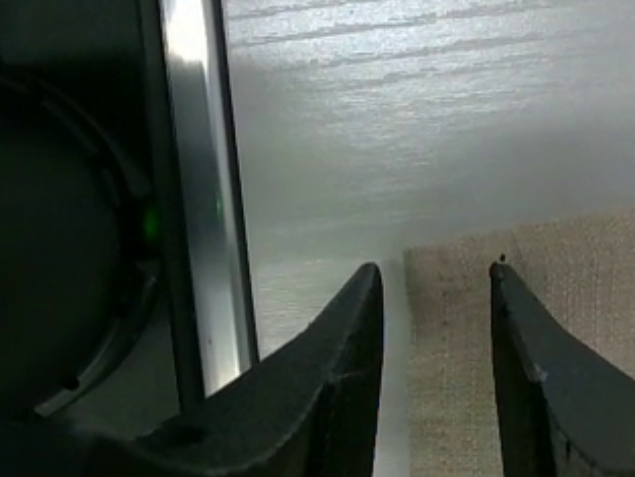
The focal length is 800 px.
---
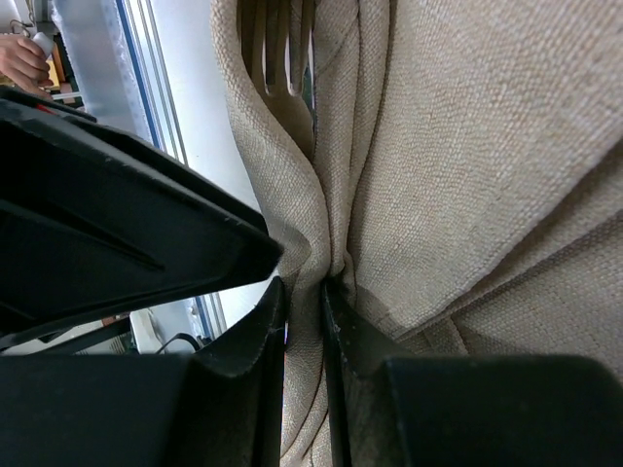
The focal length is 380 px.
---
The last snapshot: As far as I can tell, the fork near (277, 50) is 10.9 cm from the camera.
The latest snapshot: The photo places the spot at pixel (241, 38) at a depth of 10.7 cm.
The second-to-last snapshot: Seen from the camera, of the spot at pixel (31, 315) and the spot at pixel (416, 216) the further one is the spot at pixel (416, 216).
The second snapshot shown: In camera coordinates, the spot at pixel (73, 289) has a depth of 11.0 cm.
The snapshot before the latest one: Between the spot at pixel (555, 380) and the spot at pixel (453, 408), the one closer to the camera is the spot at pixel (555, 380).
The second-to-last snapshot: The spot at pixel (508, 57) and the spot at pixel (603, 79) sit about 2.0 cm from each other.
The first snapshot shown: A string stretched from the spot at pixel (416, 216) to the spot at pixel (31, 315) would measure 7.2 cm.
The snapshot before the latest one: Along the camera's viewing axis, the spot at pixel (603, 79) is 15.0 cm out.
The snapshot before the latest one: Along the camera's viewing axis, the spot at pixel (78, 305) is 14.2 cm out.
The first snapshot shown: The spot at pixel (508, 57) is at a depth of 15.3 cm.
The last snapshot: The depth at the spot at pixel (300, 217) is 11.5 cm.
